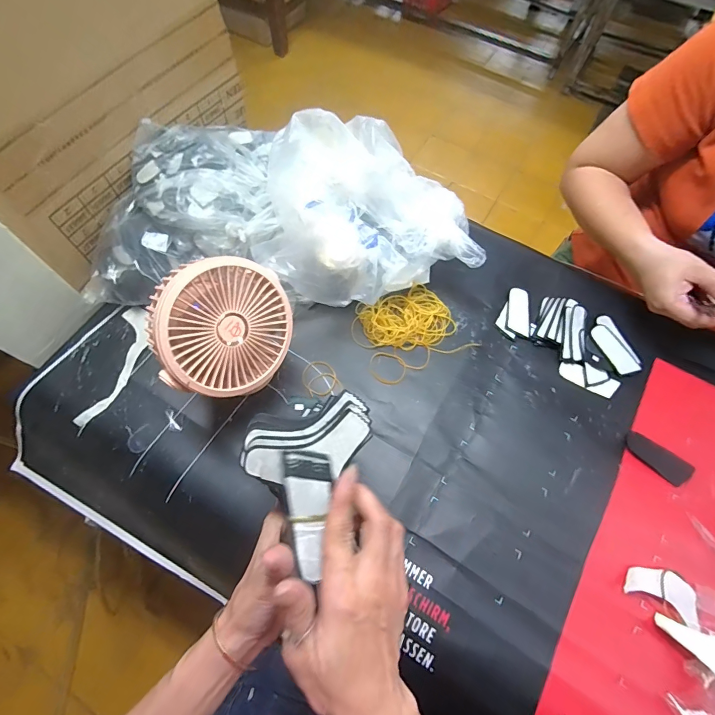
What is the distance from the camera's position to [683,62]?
0.448 metres

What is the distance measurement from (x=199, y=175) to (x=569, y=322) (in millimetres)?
487

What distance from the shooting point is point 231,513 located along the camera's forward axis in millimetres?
413

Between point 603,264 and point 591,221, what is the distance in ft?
0.408

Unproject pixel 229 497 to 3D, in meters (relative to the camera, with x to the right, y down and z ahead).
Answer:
(-0.135, 0.147, 0.416)

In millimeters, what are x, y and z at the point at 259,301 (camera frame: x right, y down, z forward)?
(-95, -54, 381)

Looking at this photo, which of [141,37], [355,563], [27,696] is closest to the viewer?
[355,563]

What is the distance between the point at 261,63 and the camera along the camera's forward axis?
1775 mm

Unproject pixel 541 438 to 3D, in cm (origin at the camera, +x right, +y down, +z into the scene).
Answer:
(20.9, 9.2, 44.9)

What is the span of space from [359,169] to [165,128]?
0.255 m

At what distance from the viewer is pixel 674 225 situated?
1.706 feet

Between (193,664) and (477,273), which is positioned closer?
(193,664)

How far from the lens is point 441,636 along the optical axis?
14.49 inches

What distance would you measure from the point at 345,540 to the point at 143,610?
102.3 centimetres

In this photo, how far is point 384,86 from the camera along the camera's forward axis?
5.836 feet

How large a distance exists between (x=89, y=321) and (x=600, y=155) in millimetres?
725

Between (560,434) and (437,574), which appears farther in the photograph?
(560,434)

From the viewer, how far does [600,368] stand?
480 mm

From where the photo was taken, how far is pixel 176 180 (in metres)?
0.473

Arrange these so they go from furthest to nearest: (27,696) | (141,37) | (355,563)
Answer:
(27,696) > (141,37) > (355,563)

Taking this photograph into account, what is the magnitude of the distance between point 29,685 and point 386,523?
1.181 m

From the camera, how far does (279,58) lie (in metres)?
1.812

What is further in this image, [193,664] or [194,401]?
[194,401]
